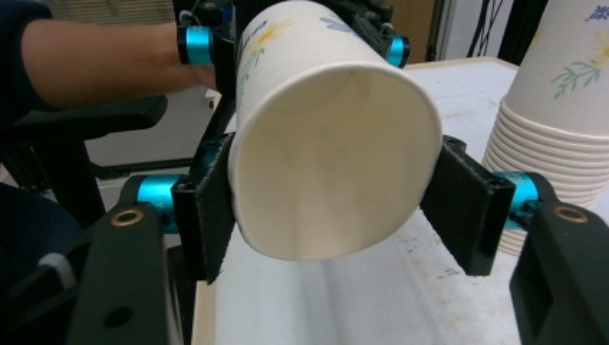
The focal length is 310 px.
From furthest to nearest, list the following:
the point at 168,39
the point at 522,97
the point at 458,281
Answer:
the point at 168,39
the point at 458,281
the point at 522,97

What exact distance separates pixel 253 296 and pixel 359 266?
77 millimetres

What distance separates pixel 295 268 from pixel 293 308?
3.2cm

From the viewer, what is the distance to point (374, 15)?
167 millimetres

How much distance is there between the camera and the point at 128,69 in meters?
0.285

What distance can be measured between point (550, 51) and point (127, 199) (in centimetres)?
21.0

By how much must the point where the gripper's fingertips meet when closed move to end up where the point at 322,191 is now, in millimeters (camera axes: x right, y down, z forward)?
(-2, 1, 8)

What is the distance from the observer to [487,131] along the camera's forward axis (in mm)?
375

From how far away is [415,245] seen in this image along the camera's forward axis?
23.8cm

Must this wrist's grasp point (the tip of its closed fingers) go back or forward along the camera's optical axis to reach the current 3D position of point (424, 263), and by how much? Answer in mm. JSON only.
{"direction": "forward", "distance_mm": 110}

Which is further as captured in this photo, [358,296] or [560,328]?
[358,296]

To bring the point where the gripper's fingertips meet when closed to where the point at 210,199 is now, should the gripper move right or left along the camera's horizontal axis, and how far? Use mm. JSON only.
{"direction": "left", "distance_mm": 32}

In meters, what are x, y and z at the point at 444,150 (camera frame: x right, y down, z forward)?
(0.043, -0.007, 0.095)

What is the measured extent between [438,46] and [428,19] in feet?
0.619

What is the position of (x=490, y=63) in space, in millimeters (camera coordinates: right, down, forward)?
(345, -200, 574)

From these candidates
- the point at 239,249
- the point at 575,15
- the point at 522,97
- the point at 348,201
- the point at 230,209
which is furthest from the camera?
the point at 239,249

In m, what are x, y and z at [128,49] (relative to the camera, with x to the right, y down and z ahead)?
(-0.157, -0.110, 0.277)

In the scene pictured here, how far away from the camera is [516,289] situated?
77mm

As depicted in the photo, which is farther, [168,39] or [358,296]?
[168,39]

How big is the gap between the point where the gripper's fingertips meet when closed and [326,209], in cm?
0.9

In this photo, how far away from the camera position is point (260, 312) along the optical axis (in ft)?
0.656

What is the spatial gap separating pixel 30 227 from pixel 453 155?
0.343 m

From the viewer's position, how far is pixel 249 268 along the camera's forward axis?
0.751 ft

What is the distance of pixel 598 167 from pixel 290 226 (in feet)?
0.612

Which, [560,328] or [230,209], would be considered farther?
[230,209]

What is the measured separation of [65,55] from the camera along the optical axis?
11.11 inches

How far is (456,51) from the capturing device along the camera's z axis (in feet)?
6.598
